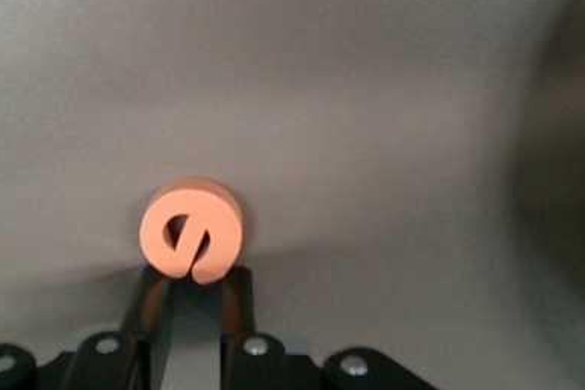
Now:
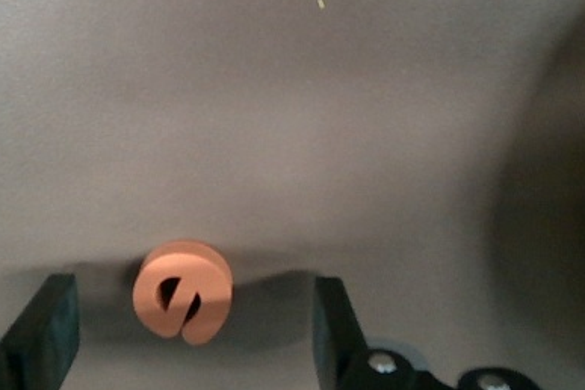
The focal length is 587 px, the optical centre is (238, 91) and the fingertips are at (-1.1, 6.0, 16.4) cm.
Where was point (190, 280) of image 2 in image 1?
[198, 217]
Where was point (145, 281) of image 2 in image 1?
[154, 218]
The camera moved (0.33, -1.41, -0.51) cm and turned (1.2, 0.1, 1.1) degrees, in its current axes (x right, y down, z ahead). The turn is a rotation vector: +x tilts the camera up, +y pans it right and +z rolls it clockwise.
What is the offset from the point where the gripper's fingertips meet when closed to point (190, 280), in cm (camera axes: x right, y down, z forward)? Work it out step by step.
Match in image 1: (198, 217)
Lens distortion: small
Corrected for the turn = (198, 217) rotated by (-1.2, -0.1, -1.1) degrees = (199, 231)
Parallax in y = 231 - 280 = -49 px
Pixels from centre = 231 - 91 = 140 px
Depth = (focal length · move down - pixels from centre · move ahead) / parallax = (587 · (-1.41) - 140 · (-0.51)) / (-49) = (-827.67 - (-71.4)) / (-49) = -756.27 / (-49) = 15.4 cm
Right of the camera = (x - centre x) · depth / focal length = (190 - 238) · 15.4 / 587 = -1.3 cm
Down from the camera = (y - centre y) · depth / focal length = (280 - 91) · 15.4 / 587 = 5.0 cm
From the fingertips = (right, down, depth) - fingertips = (-1.3, 5.0, 15.4) - (-1.1, 6.0, 16.4) = (-0.2, -1.0, -1.0) cm
Would the fingertips close on that exact spot? maybe
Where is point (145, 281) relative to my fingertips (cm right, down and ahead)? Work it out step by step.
Match in image 1: (154, 218)
Lens distortion: small
Corrected for the turn = (154, 218) rotated by (-1.2, -0.1, -1.1) degrees = (155, 233)
Parallax in y = 233 - 281 = -48 px
Pixels from centre = 233 - 91 = 142 px
Depth = (focal length · move down - pixels from centre · move ahead) / parallax = (587 · (-1.41) - 142 · (-0.51)) / (-48) = (-827.67 - (-72.42)) / (-48) = -755.25 / (-48) = 15.7 cm
Right of the camera = (x - centre x) · depth / focal length = (145 - 238) · 15.7 / 587 = -2.5 cm
Down from the camera = (y - centre y) · depth / focal length = (281 - 91) · 15.7 / 587 = 5.1 cm
From the fingertips = (right, down, depth) - fingertips = (-2.5, 5.1, 15.7) - (-1.1, 6.0, 16.4) = (-1.4, -0.9, -0.7) cm
Would the fingertips close on that exact spot? yes
